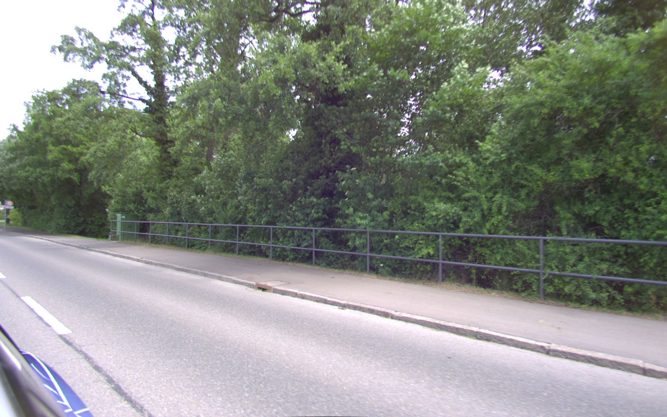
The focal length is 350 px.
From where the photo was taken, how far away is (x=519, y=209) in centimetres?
682

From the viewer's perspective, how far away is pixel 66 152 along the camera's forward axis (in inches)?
1117

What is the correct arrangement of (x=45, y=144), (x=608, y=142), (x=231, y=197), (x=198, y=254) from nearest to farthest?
(x=608, y=142) → (x=198, y=254) → (x=231, y=197) → (x=45, y=144)

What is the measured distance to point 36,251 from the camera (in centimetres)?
1605

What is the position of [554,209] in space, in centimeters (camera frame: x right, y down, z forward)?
(485, 5, 744)

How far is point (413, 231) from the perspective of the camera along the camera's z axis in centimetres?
801

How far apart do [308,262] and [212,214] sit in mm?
7431

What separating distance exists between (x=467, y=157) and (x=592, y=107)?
236 cm

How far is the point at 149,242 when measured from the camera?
63.0 feet

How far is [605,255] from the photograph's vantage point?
603 centimetres

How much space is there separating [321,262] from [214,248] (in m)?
6.10

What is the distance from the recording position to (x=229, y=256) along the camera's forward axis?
12.8 metres

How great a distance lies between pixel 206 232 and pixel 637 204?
566 inches

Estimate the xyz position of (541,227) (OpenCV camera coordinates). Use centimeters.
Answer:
(512, 46, 832)

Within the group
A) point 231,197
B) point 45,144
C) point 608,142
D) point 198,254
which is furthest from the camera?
point 45,144

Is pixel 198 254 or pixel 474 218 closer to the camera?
pixel 474 218

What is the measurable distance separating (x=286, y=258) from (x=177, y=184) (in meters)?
9.76

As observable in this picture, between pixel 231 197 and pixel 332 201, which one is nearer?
pixel 332 201

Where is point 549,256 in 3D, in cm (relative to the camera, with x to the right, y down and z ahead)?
(405, 89, 635)

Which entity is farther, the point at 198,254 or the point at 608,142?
the point at 198,254

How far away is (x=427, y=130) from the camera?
854cm

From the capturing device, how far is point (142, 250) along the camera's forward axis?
1579 cm

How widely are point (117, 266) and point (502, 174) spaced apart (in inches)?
447
